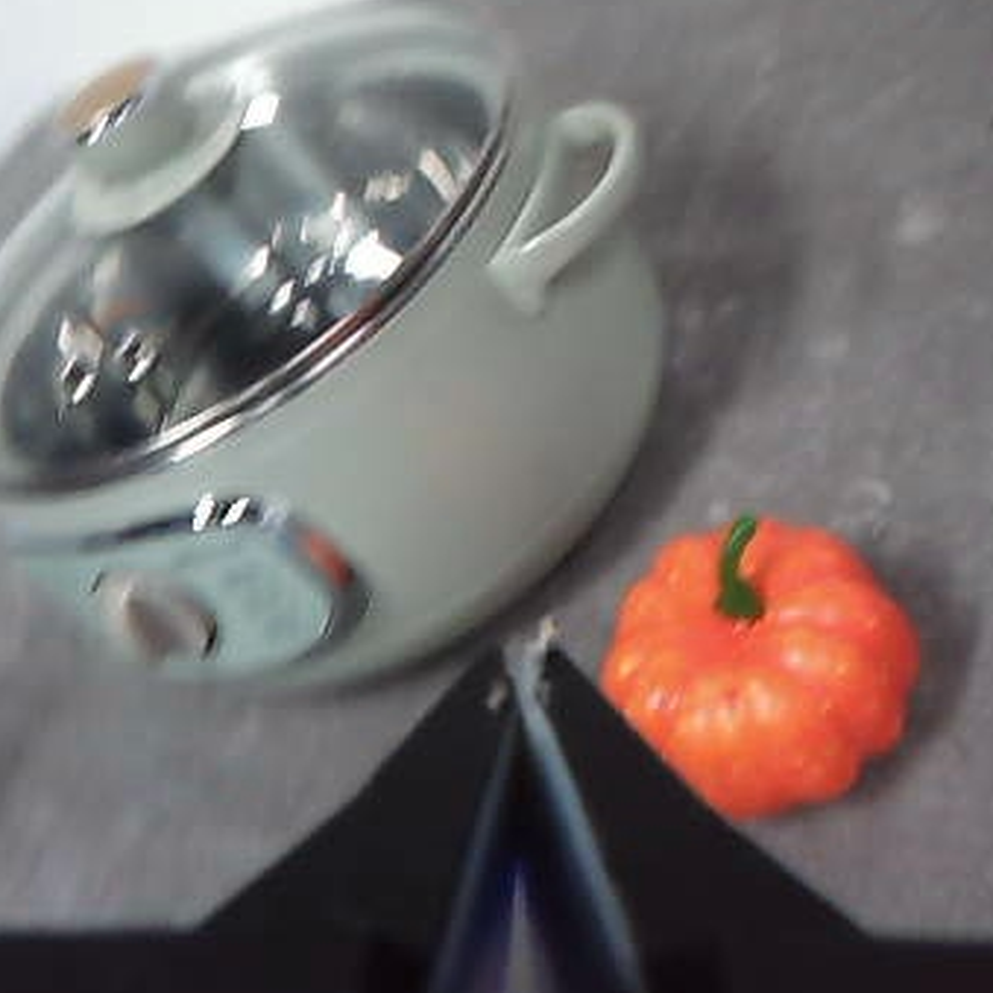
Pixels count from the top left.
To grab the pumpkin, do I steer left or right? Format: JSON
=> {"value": "right"}
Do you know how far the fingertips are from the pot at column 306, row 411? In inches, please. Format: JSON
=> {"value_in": 9.7}
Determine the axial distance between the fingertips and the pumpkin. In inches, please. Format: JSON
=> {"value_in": 7.0}
